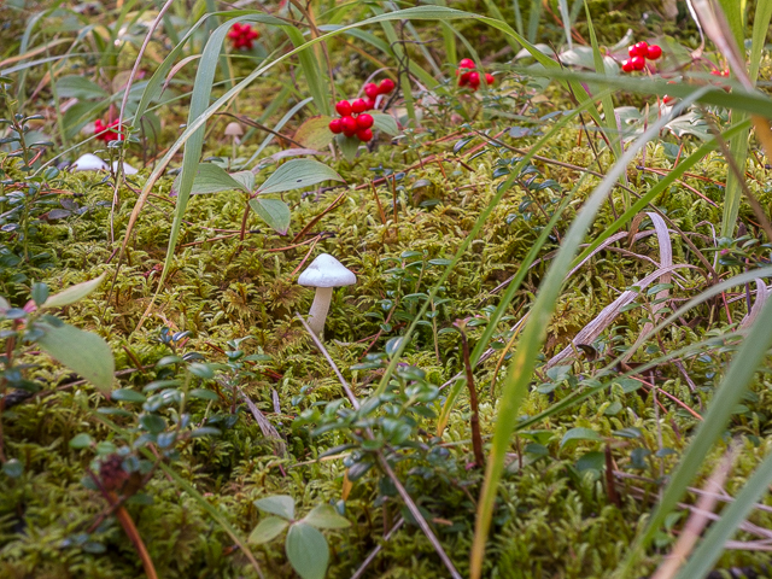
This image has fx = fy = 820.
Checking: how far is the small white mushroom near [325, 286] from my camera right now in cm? 45.3 cm.
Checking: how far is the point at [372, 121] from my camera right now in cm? 57.9 cm.
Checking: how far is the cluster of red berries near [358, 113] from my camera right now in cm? 58.8 cm.
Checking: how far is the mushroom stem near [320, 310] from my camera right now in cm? 47.8 cm.
